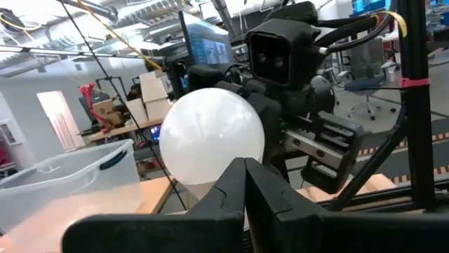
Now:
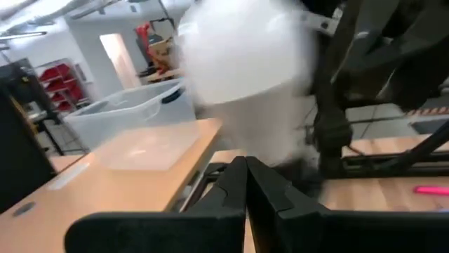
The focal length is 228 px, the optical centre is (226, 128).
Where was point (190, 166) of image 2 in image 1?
hidden
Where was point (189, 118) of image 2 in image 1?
[132, 180]
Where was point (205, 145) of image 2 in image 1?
[151, 209]
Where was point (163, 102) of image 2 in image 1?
[101, 168]
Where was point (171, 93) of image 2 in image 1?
[111, 158]
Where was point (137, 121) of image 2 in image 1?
[69, 190]
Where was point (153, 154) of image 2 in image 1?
hidden
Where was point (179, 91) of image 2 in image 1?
[121, 155]
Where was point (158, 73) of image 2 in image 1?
[103, 132]
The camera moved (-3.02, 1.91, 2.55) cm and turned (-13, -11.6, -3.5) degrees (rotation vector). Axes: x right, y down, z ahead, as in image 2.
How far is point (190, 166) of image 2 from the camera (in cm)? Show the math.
In image 1: hidden, so can't triangulate
Depth ≈ 80.0 cm
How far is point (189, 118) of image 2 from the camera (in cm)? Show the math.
In image 1: (132, 180)
Lens distortion: small
Without the rotation = (132, 180) rotated by (13, 11.6, 3.5) degrees = (183, 122)
Shift in x = 183 - 189 = -6 px, too small to triangulate
Depth ≈ 89.4 cm
